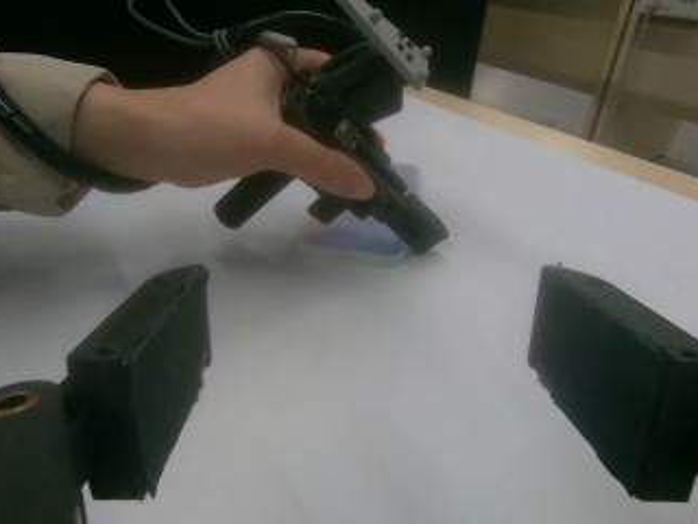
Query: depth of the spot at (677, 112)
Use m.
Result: 1.470 m
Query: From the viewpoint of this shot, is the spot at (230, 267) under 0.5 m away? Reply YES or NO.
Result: YES
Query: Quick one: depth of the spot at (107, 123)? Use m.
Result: 0.227 m
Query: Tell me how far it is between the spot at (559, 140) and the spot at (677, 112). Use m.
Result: 1.245 m
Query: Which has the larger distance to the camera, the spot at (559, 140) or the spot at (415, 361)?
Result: the spot at (559, 140)
